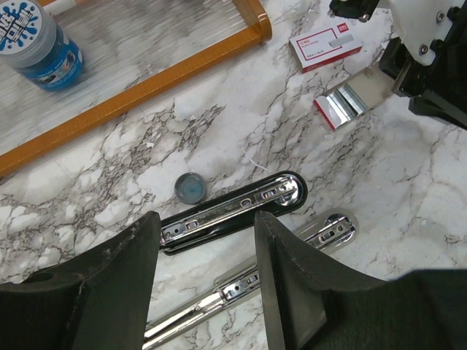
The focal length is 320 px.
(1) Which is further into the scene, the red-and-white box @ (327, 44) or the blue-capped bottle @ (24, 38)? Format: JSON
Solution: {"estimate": "red-and-white box"}
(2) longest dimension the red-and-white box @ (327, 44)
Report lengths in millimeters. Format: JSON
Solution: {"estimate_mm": 66}
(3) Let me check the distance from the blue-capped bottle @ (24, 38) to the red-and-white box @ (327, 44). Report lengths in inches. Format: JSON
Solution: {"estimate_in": 11.8}
